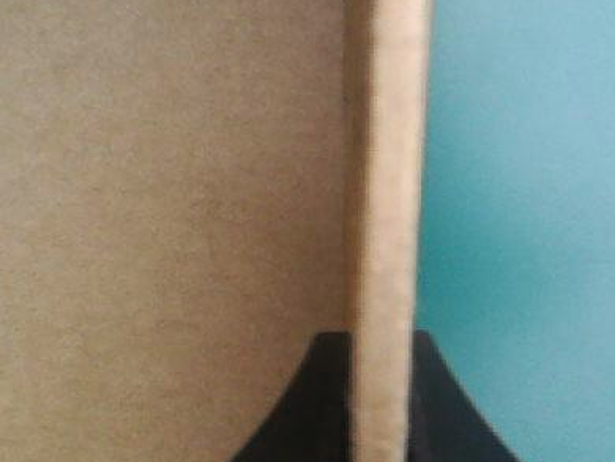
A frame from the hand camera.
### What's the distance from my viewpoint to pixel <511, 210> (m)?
I'd say 0.189 meters.

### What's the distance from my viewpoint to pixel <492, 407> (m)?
I'd say 0.198 meters.

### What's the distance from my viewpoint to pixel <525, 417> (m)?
I'd say 0.198 meters.

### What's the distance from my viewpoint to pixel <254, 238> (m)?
I'd say 0.188 meters.

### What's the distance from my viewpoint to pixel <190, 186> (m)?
I'd say 0.188 meters.

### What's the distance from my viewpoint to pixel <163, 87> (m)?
I'd say 0.183 meters.

